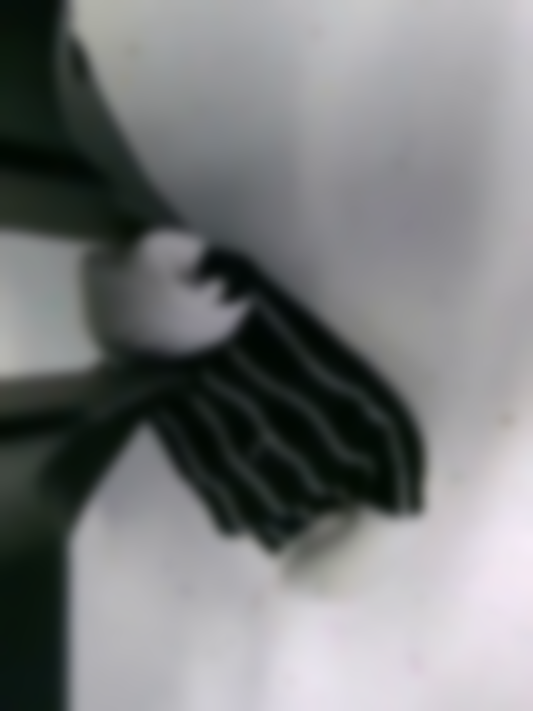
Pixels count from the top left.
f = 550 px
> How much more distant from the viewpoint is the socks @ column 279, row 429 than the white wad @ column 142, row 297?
With the white wad @ column 142, row 297 set to zero depth, the socks @ column 279, row 429 sit at 4.4 cm.
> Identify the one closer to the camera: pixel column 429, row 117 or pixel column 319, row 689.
Measured from the camera, the closer of pixel column 429, row 117 and pixel column 319, row 689 is pixel column 429, row 117.
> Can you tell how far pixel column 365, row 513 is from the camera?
The camera sees pixel column 365, row 513 at a depth of 16.8 cm.
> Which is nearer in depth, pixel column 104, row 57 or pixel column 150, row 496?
Weighing pixel column 104, row 57 against pixel column 150, row 496 for camera distance, the nearer is pixel column 104, row 57.
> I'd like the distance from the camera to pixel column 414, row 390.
The image puts pixel column 414, row 390 at a depth of 16.0 cm.
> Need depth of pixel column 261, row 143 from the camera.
Seen from the camera, pixel column 261, row 143 lies at a depth of 14.1 cm.
